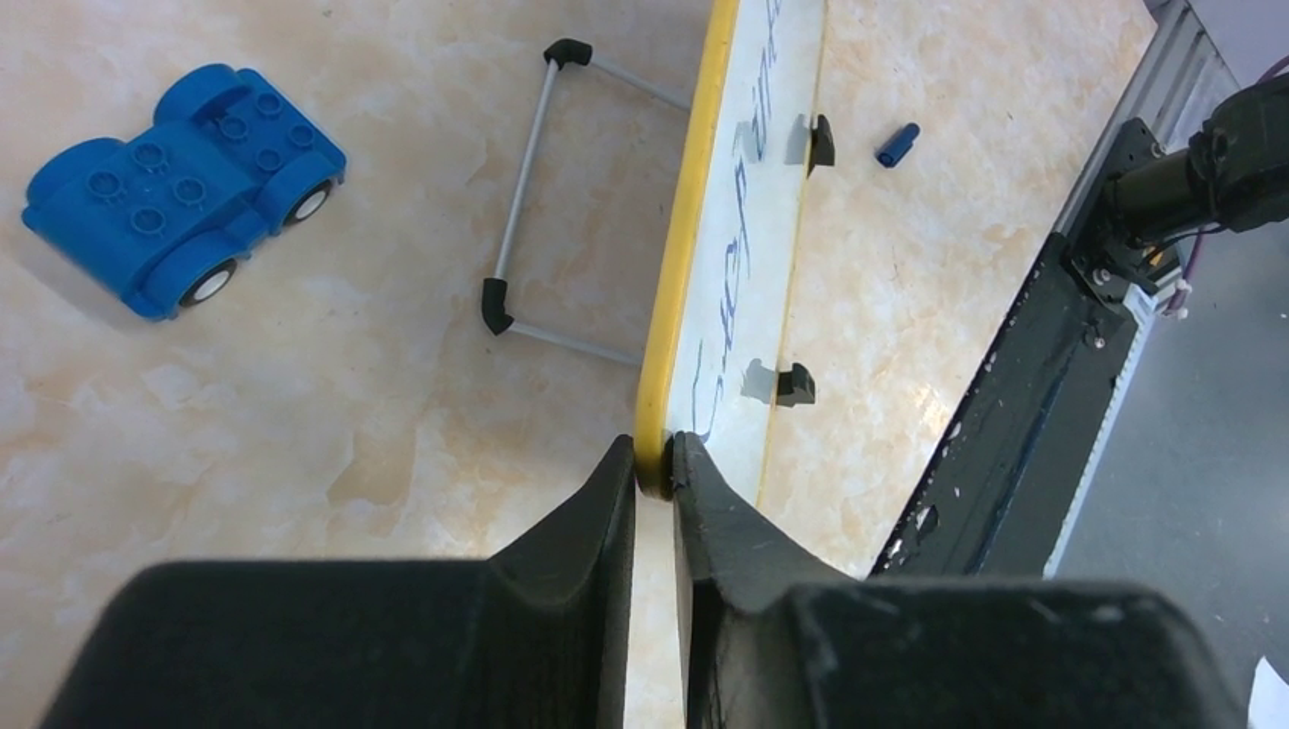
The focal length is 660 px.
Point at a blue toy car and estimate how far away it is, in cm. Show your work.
Location: (158, 205)
Edges: (83, 267), (286, 102)
Size in pixels = √((286 − 83)² + (267 − 102)²) = 262 px
Real size ≈ 9.2 cm
Depth = focal length × real size / size in pixels = 660 × 9.2 / 262 = 23.2 cm
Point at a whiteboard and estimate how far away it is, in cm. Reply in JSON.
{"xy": [722, 205], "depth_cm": 16.2}
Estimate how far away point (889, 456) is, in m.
0.402
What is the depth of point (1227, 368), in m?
0.598
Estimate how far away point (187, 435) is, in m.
0.243
